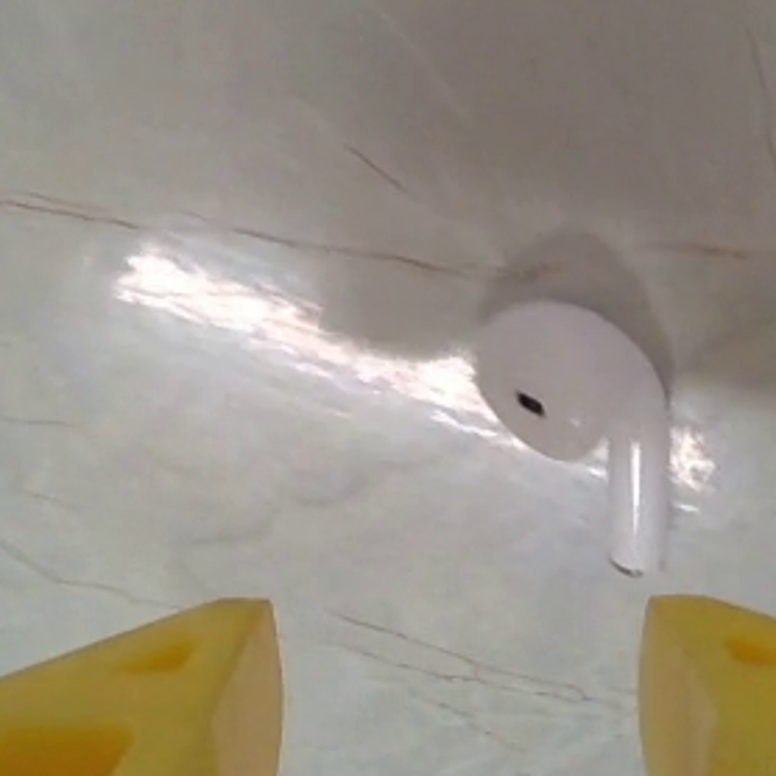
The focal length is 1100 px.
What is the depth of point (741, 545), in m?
0.119
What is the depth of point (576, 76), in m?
0.102
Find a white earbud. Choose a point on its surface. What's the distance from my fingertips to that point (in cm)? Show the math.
Where the fingertips would meet: at (456, 654), depth: about 9.3 cm
White earbud: at (568, 383), depth: about 11.4 cm
Forward = object depth - fingertip depth = 11.4 - 9.3 = 2.1 cm
Right of the fingertips: about 1.2 cm
Down from the fingertips: about -2.0 cm
Distance = sqrt(forward^2 + right^2 + down^2) = sqrt(2.1^2 + 1.2^2 + (-2.0)^2) = 3.1 cm
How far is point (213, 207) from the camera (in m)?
0.113
